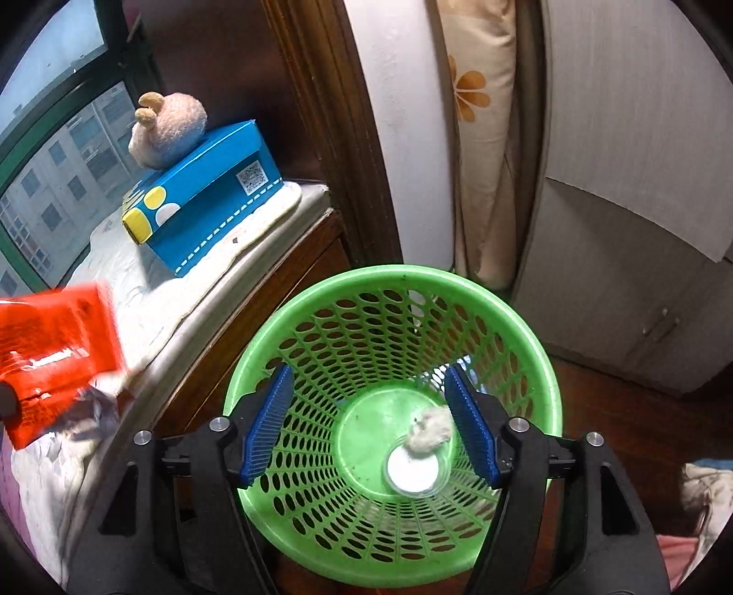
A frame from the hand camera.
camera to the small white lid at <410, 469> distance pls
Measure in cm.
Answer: It's about 32.3 centimetres away.
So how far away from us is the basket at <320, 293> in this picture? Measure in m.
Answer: I'd say 0.258 metres.
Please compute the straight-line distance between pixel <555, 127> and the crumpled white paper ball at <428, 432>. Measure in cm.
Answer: Somewhere around 43.4 centimetres.
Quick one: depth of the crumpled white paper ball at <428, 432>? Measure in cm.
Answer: Looks like 30.6 centimetres.
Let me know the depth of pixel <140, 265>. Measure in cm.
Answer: Maybe 29.5 centimetres.
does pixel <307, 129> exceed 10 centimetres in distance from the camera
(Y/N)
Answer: Y.
